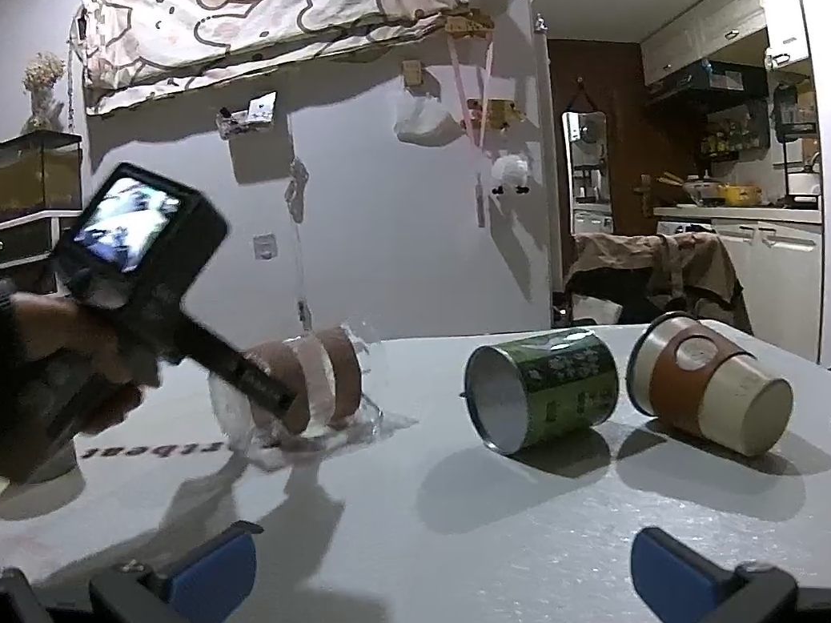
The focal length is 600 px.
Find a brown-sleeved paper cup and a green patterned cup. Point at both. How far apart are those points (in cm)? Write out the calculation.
Brown-sleeved paper cup: at (708, 385), depth ≈ 34.9 cm
Green patterned cup: at (543, 390), depth ≈ 36.4 cm
Difference across the image ≈ 10.4 cm
Depth difference = 36.4 − 34.9 = 1.5 cm
Total distance = √(difference across the image² + depth difference²) = √(10.4² + 1.5²) = 10.5 cm
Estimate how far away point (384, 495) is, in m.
0.348
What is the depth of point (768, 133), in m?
2.538
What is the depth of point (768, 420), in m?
0.335
